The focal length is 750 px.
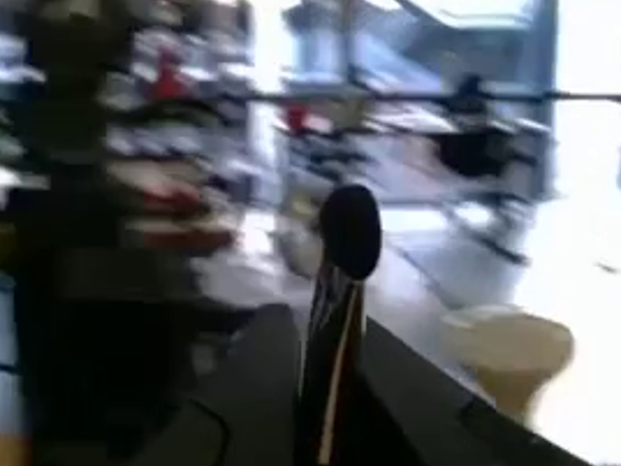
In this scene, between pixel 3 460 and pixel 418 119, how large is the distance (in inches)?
163.82

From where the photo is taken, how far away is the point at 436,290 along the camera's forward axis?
381.5 centimetres

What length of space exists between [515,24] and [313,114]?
1.326m

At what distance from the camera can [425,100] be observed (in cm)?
458.3

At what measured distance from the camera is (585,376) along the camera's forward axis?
2918 millimetres

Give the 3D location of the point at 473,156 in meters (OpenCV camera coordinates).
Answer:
(0.990, -0.473, 4.704)

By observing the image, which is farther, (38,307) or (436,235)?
(436,235)

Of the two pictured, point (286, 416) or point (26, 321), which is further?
point (26, 321)

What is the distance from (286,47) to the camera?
435.2cm

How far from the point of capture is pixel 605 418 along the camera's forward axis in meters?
2.595

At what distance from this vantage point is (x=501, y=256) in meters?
4.412

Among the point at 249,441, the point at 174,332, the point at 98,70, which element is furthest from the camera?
the point at 98,70

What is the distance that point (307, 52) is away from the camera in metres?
4.383

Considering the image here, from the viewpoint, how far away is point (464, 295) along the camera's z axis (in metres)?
3.739

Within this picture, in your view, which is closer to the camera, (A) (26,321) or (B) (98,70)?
(A) (26,321)

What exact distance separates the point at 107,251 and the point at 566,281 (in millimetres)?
3996

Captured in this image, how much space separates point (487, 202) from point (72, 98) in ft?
14.813

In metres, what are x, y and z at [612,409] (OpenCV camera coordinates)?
(1.026, 0.599, 2.671)

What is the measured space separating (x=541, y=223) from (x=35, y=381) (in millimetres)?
4800

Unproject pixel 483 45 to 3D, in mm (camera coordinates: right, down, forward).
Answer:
(1022, -1126, 4568)

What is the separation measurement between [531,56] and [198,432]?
487.0cm

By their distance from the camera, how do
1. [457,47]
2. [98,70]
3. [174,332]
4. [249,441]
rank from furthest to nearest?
[457,47] > [98,70] > [174,332] > [249,441]

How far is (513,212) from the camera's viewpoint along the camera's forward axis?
481.1cm
